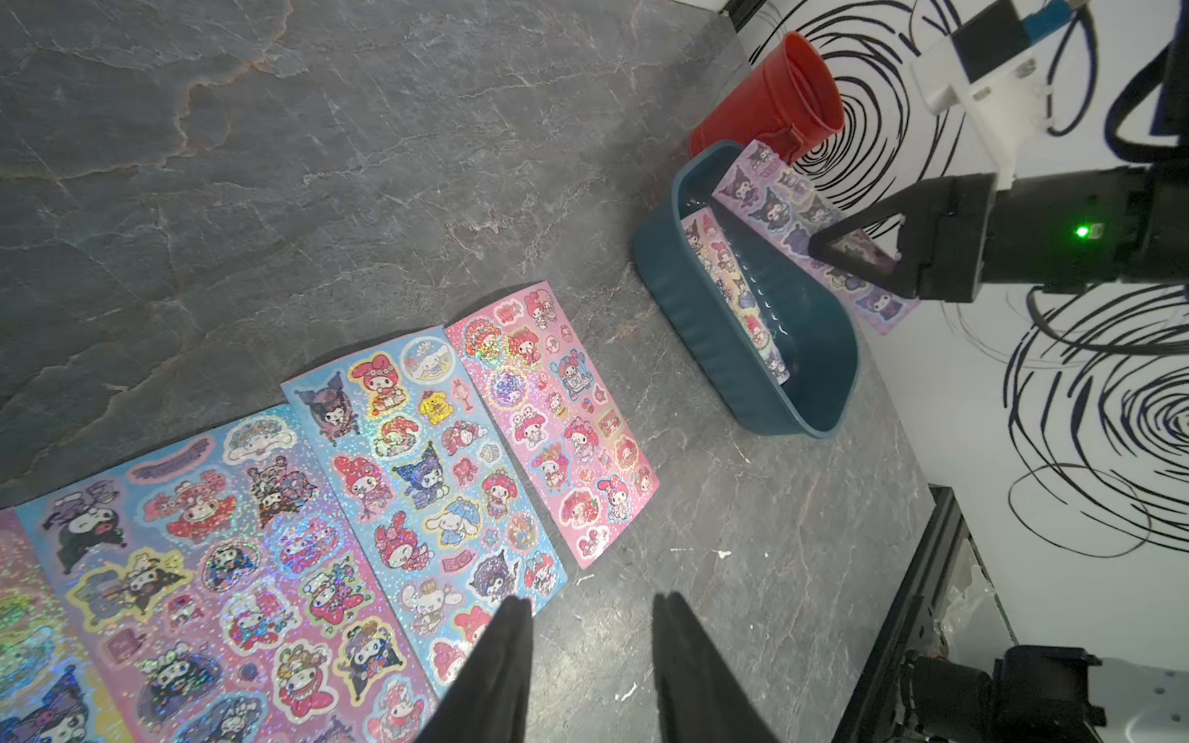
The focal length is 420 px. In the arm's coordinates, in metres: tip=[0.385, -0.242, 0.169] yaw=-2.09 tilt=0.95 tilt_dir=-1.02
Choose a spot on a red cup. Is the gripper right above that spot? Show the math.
Red cup: pixel (778, 97)
Where the gripper would land: (427, 564)
Offset right in the picture: about 0.233 m
Offset up in the picture: about 0.353 m
Picture right, in the arm's axes = (cos(yaw), sin(yaw)) = (cos(-2.09), sin(-2.09)) = (-0.496, -0.868)
Picture up, in the arm's axes = (-sin(yaw), cos(yaw)) = (0.868, -0.496)
Move = offset right * picture right + offset up * picture up = 0.233 * (-0.496, -0.868) + 0.353 * (0.868, -0.496) = (0.191, -0.377) m
New position = tip + move = (0.385, -0.242) + (0.191, -0.377) = (0.576, -0.619) m
Distance to move = sqrt(0.191^2 + (-0.377)^2) = 0.423 m
Lined up (within 0.02 m)? 0.423 >= 0.02, so no
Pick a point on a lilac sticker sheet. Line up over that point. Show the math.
Lilac sticker sheet: pixel (772, 193)
Where the gripper would land: (427, 564)
Offset right in the picture: about 0.211 m
Offset up in the picture: about 0.251 m
Picture right, in the arm's axes = (cos(yaw), sin(yaw)) = (cos(-2.09), sin(-2.09)) = (-0.496, -0.868)
Picture up, in the arm's axes = (-sin(yaw), cos(yaw)) = (0.868, -0.496)
Move = offset right * picture right + offset up * picture up = 0.211 * (-0.496, -0.868) + 0.251 * (0.868, -0.496) = (0.113, -0.308) m
New position = tip + move = (0.385, -0.242) + (0.113, -0.308) = (0.498, -0.550) m
Distance to move = sqrt(0.113^2 + (-0.308)^2) = 0.328 m
Lined up to begin with (within 0.02 m)? 0.328 >= 0.02, so no
